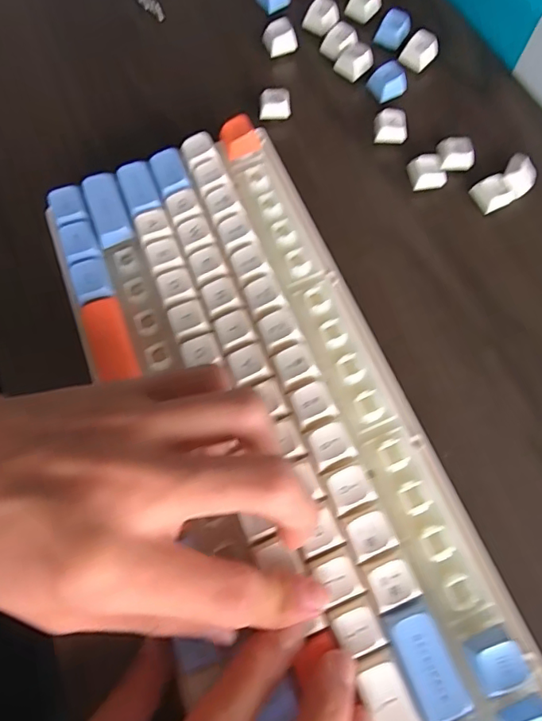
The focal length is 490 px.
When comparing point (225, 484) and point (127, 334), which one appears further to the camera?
point (127, 334)

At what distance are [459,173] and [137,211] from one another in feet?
0.629

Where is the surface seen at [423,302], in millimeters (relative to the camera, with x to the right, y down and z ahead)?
(84, -32, 264)

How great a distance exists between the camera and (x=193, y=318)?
237 mm

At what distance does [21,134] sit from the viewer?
2.424 feet

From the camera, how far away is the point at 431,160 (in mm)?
279

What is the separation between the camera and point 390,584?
19.2 centimetres

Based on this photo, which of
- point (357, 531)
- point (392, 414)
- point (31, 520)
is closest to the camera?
point (31, 520)

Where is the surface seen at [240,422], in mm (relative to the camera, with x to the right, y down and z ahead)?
(-10, 20, 168)

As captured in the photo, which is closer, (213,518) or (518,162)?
(213,518)

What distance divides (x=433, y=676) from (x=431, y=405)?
111mm

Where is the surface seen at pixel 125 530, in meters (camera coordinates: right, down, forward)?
(-0.043, 0.050, 0.154)

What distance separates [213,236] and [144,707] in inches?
7.79

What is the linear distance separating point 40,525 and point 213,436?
0.056 meters

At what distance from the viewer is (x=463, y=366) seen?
0.820ft

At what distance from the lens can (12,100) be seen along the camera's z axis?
0.693 meters

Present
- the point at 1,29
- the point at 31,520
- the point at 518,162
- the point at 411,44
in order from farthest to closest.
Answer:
the point at 1,29 → the point at 411,44 → the point at 518,162 → the point at 31,520

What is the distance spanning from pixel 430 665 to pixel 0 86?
0.815 m

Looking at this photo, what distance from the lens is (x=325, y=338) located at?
232 millimetres

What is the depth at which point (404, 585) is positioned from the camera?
7.52 inches

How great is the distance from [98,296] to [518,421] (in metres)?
0.215

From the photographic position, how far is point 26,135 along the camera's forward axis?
742 mm

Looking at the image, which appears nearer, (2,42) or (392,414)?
(392,414)
